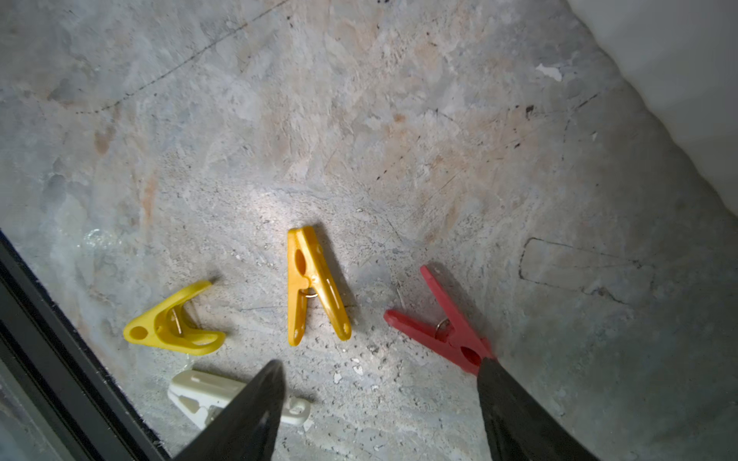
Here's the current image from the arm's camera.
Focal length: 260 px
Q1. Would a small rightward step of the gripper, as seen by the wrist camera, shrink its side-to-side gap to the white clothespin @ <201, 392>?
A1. no

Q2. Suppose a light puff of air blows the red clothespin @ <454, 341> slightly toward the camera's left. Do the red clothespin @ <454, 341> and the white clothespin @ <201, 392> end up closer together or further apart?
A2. closer together

